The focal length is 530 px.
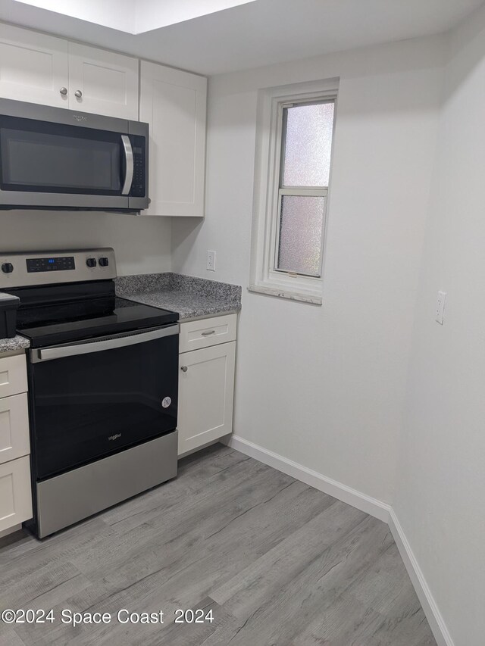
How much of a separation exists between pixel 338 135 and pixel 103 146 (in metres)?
1.08

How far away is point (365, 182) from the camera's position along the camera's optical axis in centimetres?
234

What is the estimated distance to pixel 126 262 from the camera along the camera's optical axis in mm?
3049

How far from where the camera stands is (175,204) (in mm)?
2857

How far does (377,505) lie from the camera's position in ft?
8.25

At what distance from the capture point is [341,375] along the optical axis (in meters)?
2.56

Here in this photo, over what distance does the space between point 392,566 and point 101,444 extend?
4.45 feet

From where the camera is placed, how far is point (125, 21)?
2.18 metres

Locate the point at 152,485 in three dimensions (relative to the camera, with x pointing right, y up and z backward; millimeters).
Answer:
(-453, -822, -2650)

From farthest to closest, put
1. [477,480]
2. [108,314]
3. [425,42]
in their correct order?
[108,314]
[425,42]
[477,480]

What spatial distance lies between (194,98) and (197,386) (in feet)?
5.09

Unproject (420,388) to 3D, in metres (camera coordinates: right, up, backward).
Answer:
(0.72, -0.26, -2.13)

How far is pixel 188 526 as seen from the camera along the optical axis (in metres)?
2.39

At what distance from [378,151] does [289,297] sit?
83cm

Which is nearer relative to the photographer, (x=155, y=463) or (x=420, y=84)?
(x=420, y=84)

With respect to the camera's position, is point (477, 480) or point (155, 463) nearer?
point (477, 480)

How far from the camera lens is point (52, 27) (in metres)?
2.14

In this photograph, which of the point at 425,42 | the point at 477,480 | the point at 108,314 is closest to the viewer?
the point at 477,480

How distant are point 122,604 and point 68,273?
154 cm

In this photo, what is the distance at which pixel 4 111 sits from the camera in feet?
6.76

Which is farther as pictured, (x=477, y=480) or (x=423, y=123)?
(x=423, y=123)

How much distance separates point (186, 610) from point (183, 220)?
211 centimetres

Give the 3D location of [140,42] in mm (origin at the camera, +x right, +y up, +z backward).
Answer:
(-448, 1235, -2307)
